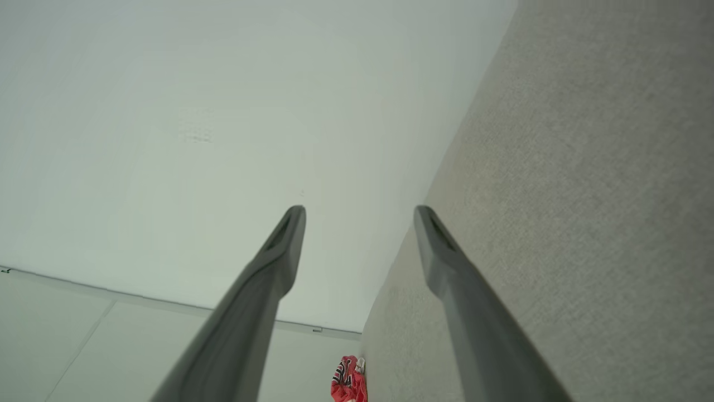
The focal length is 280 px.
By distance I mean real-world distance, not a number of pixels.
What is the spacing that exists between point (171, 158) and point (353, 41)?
0.555 metres

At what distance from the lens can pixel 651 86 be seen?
0.139 metres

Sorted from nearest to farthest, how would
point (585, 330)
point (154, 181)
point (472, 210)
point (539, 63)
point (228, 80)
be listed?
point (585, 330) < point (539, 63) < point (472, 210) < point (228, 80) < point (154, 181)

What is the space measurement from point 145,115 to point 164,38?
0.195 metres

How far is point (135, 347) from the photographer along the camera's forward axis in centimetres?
85.6

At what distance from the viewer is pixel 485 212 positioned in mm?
267

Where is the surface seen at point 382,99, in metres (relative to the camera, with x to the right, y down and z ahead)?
(0.057, -0.206, 0.571)

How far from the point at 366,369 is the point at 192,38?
0.779 meters

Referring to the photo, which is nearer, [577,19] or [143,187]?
[577,19]

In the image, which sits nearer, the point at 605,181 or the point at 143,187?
the point at 605,181

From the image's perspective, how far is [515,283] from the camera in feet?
0.680

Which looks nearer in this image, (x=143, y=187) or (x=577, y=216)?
(x=577, y=216)

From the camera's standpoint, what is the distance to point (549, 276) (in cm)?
17.9

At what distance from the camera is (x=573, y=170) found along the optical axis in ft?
0.583

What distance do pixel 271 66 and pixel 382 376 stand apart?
0.620 metres

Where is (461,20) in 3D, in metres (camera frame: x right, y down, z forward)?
(0.188, -0.317, 0.477)

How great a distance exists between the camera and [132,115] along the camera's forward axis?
64.2 centimetres

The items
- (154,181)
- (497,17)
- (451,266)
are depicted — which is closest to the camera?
(451,266)

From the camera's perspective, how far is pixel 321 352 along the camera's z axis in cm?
104.7

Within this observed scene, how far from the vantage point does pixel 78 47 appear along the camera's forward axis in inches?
21.81

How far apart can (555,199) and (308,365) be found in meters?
1.074

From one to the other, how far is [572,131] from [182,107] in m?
0.732

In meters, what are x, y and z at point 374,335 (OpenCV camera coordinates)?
(0.039, 0.293, 0.577)
